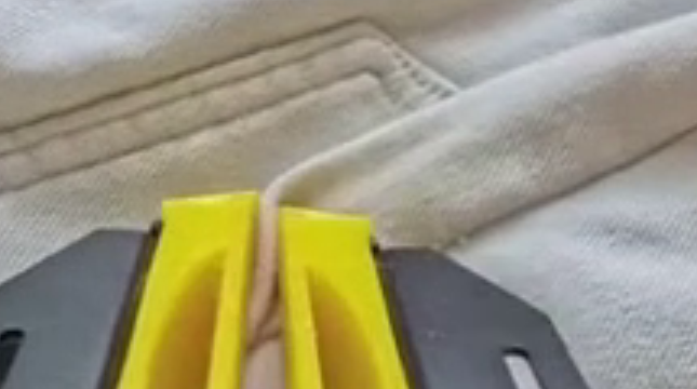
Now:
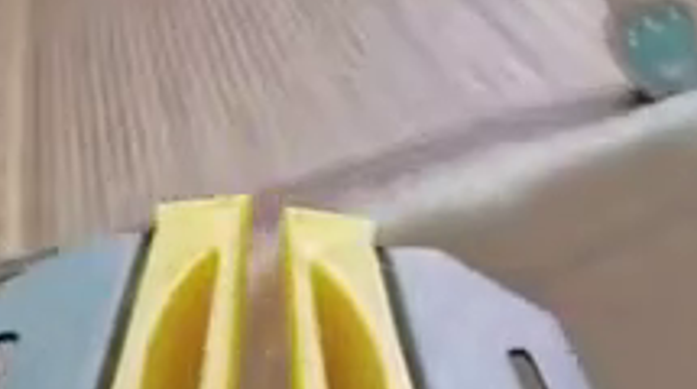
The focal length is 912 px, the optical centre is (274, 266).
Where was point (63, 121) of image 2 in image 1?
out of view
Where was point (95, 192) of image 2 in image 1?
out of view
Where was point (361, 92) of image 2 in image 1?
out of view
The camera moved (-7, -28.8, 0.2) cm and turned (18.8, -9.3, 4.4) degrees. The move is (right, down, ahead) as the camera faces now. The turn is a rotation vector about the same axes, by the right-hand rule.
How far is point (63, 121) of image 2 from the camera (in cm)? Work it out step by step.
Match in image 1: out of view, so can't triangulate
Estimated depth ~ 78.2 cm
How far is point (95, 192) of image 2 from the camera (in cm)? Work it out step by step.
Match in image 1: out of view, so can't triangulate
Estimated depth ~ 69.7 cm
